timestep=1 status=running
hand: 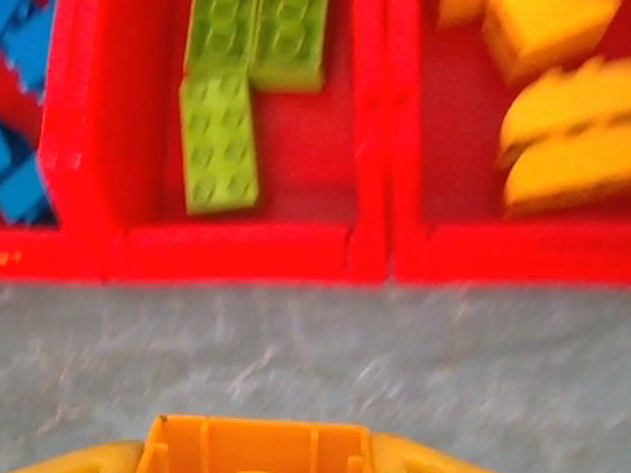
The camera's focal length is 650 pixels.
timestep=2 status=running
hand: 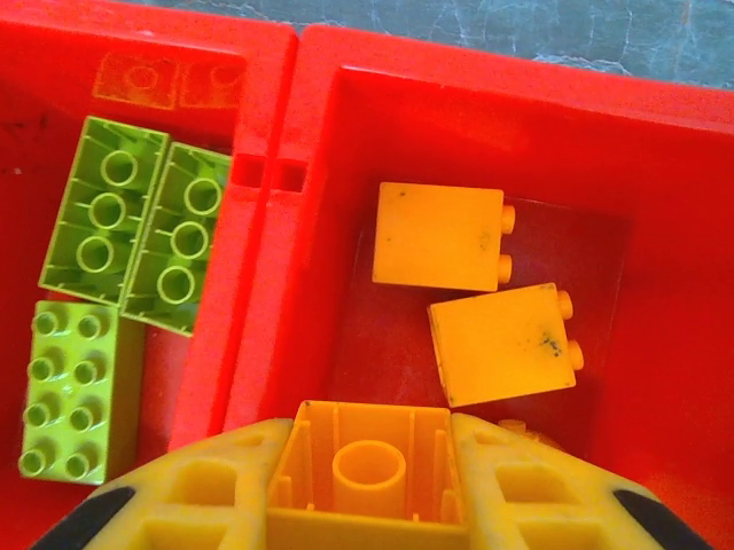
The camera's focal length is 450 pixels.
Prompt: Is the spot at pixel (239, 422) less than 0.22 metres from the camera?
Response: yes

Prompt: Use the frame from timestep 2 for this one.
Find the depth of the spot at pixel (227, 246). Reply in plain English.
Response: The depth is 0.097 metres.

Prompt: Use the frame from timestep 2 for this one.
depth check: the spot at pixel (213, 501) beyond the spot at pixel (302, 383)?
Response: no

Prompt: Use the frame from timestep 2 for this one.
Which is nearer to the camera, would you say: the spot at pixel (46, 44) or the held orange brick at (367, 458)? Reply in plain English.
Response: Pretty sure it's the held orange brick at (367, 458).

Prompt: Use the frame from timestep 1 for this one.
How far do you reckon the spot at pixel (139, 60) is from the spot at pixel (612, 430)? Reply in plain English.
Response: Around 0.251 metres.

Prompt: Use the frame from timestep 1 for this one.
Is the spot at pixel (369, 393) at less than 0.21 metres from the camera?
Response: no

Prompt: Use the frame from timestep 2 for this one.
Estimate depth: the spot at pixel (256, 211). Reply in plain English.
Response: Maybe 0.097 metres.

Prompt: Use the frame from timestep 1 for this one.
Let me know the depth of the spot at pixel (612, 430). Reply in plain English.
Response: The camera is 0.265 metres from the spot at pixel (612, 430).

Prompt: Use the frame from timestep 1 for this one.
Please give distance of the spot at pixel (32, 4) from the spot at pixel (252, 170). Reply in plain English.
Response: I get 0.149 metres.

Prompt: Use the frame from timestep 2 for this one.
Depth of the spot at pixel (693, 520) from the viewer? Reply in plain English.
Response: Looks like 0.105 metres.

